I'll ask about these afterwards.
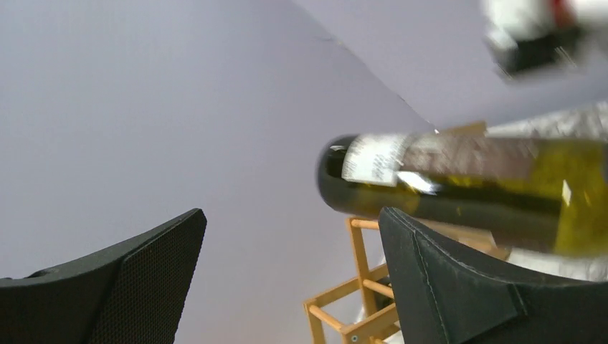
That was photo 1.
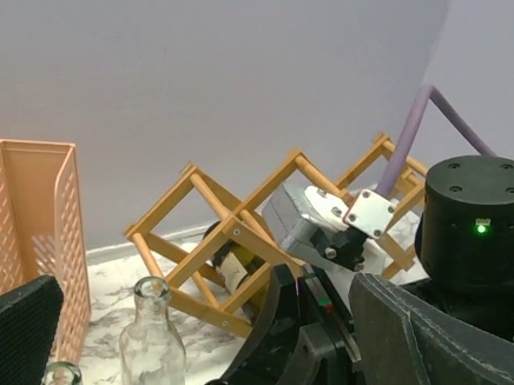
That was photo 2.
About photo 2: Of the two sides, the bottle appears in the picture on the left.
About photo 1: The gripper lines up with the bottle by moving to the right.
